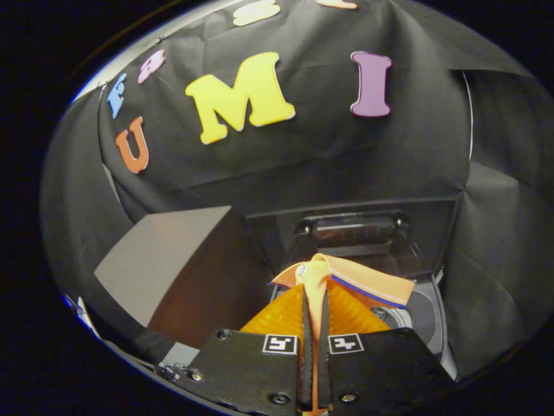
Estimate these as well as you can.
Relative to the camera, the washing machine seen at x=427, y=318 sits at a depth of 21.1 centimeters.
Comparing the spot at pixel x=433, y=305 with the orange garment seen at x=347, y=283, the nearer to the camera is the orange garment seen at x=347, y=283.
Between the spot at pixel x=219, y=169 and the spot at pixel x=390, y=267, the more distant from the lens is the spot at pixel x=219, y=169.
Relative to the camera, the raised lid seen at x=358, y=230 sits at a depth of 25.9 centimeters.
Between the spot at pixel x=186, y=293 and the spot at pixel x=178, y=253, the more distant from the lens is the spot at pixel x=178, y=253.
